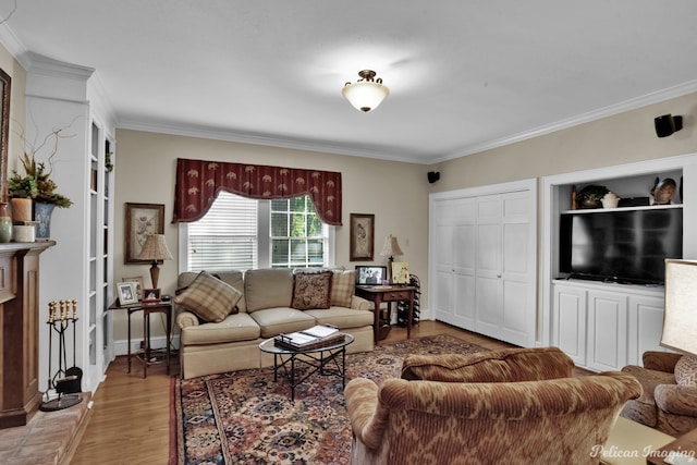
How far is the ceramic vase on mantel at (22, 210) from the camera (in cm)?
232.2
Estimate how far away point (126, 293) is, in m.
3.72
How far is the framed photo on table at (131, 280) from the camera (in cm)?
384.2
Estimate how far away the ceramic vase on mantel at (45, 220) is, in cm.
257.6
